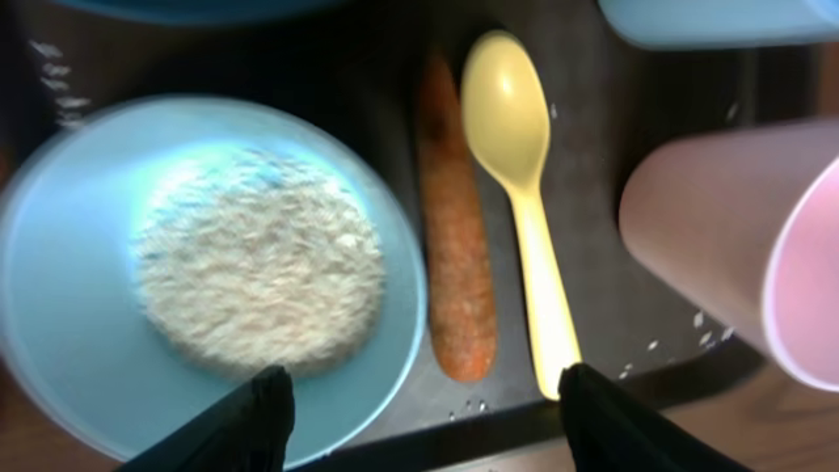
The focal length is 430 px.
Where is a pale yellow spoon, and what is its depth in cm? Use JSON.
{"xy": [505, 109], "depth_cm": 15.8}
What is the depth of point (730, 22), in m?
0.12
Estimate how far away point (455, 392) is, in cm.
19.8
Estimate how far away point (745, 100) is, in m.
0.18
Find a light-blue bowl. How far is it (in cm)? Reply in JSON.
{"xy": [100, 371], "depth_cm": 14.3}
